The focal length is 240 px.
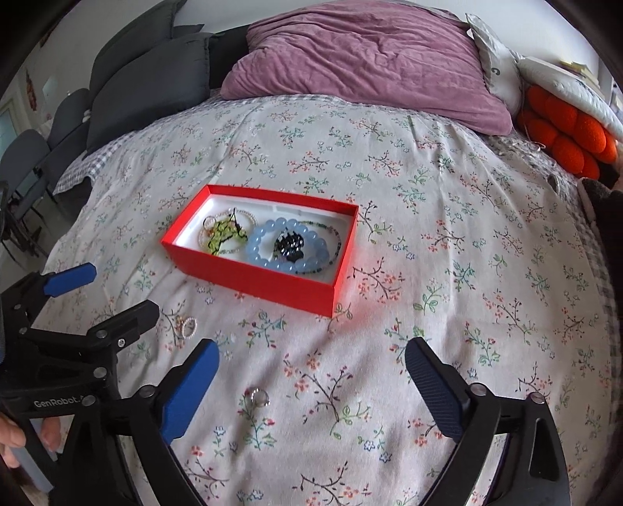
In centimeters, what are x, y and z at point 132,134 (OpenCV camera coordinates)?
(-66.9, -52.0, 59.0)

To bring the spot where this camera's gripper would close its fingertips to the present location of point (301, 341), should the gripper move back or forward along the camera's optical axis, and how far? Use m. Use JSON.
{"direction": "forward", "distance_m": 0.072}

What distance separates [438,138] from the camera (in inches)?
13.19

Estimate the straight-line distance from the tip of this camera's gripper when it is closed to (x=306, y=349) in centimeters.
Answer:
7.2

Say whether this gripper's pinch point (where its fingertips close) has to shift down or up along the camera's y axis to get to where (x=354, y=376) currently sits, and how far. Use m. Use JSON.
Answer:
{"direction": "down", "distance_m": 0.047}

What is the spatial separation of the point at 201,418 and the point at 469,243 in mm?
342

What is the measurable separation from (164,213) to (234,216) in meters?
0.151

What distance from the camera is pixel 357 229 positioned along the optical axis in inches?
10.63

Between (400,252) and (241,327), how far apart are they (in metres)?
0.182

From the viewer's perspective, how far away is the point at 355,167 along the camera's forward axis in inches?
12.74

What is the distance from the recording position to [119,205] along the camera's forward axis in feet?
1.203

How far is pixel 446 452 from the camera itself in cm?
13.1

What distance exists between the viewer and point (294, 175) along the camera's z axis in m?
0.320

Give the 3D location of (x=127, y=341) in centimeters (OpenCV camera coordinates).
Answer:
(-10.0, 3.6, 9.7)

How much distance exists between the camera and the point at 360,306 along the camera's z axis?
22.0 centimetres

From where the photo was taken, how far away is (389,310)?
21.2 centimetres

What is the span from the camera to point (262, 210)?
0.245 meters

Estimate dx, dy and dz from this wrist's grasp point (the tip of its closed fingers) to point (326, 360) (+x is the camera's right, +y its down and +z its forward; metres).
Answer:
(0.011, 0.035, 0.060)

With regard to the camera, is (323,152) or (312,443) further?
(323,152)

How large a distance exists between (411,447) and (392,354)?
0.275ft

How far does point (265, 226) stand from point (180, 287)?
0.118m

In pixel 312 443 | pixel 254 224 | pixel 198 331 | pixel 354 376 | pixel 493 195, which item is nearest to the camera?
pixel 312 443

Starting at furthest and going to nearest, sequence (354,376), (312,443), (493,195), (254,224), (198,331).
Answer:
(493,195)
(254,224)
(198,331)
(354,376)
(312,443)

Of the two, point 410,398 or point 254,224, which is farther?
point 254,224

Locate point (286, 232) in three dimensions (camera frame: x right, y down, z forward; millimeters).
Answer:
(-24, -40, 226)

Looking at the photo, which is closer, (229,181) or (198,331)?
(198,331)

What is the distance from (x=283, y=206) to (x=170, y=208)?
199 mm
